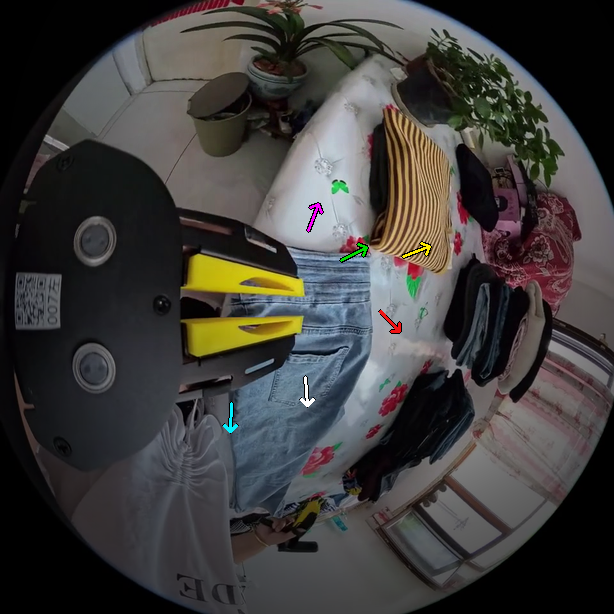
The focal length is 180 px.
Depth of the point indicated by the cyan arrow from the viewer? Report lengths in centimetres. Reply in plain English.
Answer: As far as I can tell, the point indicated by the cyan arrow is 39.9 centimeters from the camera.
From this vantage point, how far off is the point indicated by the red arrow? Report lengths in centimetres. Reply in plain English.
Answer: Measured from the camera, the point indicated by the red arrow is 54.0 centimeters away.
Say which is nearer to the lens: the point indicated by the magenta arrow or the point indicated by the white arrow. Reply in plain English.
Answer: Of the point indicated by the magenta arrow and the point indicated by the white arrow, the one in front from the camera's view is the point indicated by the magenta arrow.
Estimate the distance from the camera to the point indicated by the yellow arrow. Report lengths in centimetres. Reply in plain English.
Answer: From the viewpoint of this photo, the point indicated by the yellow arrow is 39.7 centimeters away.
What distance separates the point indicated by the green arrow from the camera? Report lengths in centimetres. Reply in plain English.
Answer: In camera coordinates, the point indicated by the green arrow has a depth of 40.4 centimeters.
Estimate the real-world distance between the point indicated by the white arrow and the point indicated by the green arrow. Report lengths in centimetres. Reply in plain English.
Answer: In the real scene, the point indicated by the white arrow and the point indicated by the green arrow are separated by 42.4 centimeters, point to point.
